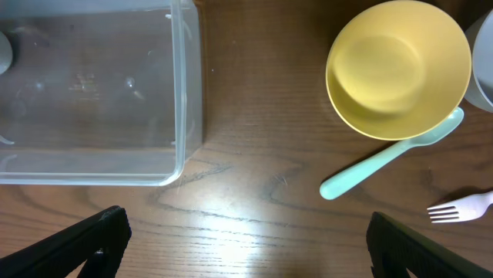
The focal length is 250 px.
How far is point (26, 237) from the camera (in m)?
0.335
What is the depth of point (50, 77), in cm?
30.2
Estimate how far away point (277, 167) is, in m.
0.284
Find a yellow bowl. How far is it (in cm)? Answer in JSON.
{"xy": [397, 72], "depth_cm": 25.6}
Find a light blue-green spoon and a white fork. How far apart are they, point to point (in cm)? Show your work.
Light blue-green spoon: pixel (347, 180), depth ≈ 27.3 cm
White fork: pixel (466, 208), depth ≈ 25.8 cm
Offset in the image plane ≈ 12.2 cm
Depth offset = 27.3 − 25.8 = 1.5 cm
Distance = √(offset in the image plane² + depth offset²) = √(12.2² + 1.5²) = 12.3 cm
